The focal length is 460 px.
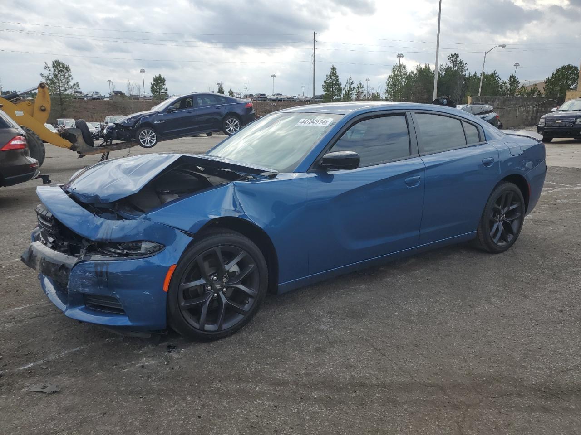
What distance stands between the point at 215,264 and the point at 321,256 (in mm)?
850

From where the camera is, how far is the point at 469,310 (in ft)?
11.4

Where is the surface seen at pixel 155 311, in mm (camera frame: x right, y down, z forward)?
(-794, 559, 2688)

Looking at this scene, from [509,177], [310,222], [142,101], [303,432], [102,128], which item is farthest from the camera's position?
[142,101]

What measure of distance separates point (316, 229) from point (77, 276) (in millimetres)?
1596

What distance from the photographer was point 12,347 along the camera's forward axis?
293cm

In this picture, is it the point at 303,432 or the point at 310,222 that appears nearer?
the point at 303,432

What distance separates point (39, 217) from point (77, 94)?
234 ft

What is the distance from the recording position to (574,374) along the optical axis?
8.67ft

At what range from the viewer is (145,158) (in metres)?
3.39

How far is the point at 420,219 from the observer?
3.94 metres

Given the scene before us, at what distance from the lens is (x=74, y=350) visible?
2.88m

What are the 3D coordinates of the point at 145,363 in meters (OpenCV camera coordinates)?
(-0.87, 0.88, 2.74)

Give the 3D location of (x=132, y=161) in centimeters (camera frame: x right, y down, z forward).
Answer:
(-118, -42, 341)

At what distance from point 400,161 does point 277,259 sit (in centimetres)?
143

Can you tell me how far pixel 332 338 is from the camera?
3059 mm

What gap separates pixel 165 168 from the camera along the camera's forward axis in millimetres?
3000

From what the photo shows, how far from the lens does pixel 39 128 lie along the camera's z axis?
1204 cm

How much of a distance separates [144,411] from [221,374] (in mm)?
479

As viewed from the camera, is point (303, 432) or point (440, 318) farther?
point (440, 318)

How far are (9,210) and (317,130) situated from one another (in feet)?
19.3

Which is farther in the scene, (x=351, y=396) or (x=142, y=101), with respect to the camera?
(x=142, y=101)

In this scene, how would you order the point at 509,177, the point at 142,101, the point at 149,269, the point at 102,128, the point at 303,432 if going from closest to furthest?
the point at 303,432, the point at 149,269, the point at 509,177, the point at 102,128, the point at 142,101
